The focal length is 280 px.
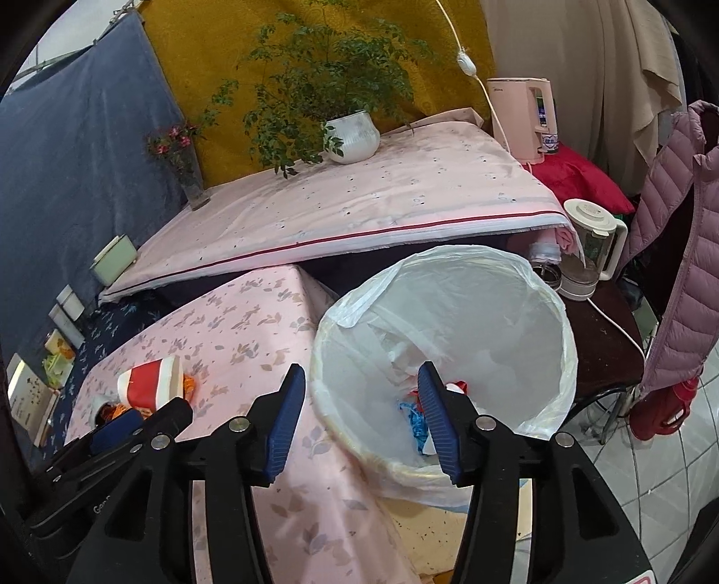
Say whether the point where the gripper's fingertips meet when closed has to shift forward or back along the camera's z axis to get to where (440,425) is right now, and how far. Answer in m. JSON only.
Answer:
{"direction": "back", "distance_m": 0.043}

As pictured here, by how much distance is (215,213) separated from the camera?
0.781 m

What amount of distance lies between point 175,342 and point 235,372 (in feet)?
0.589

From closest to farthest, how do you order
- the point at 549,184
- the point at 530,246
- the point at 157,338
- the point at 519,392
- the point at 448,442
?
the point at 448,442 → the point at 519,392 → the point at 530,246 → the point at 157,338 → the point at 549,184

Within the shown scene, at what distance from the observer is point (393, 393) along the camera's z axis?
0.401 meters

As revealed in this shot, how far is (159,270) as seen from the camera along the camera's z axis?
0.555 meters

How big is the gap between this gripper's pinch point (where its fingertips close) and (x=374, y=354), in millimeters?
218

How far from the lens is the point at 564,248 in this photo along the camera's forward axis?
0.340 m

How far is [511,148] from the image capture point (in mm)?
571

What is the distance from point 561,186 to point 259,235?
71.1 centimetres

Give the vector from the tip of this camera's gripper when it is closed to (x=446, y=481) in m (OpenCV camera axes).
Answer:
(0.055, 0.082, 0.021)

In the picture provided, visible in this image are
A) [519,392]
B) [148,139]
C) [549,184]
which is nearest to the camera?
[519,392]

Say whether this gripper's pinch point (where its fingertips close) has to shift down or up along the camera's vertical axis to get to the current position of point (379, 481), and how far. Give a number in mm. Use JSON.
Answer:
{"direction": "down", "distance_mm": 111}

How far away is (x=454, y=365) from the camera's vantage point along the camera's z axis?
42.0 cm

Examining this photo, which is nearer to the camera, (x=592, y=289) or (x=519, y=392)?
(x=519, y=392)

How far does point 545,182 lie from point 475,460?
2.365ft

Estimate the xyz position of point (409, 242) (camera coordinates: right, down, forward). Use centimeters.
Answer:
(6.6, -8.1, 37.3)

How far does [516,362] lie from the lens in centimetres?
31.5

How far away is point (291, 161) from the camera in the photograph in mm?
640

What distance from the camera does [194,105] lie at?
2.516ft

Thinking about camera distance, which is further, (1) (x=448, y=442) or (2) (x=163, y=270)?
(2) (x=163, y=270)

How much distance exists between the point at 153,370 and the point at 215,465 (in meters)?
0.295

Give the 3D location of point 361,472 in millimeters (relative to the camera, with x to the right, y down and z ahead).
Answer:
(0, 138, 195)

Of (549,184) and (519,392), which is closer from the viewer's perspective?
(519,392)

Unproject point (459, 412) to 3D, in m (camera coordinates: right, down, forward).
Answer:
(0.033, 0.037, 0.084)

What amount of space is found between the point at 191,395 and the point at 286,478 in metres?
0.180

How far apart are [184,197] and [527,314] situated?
1.454 m
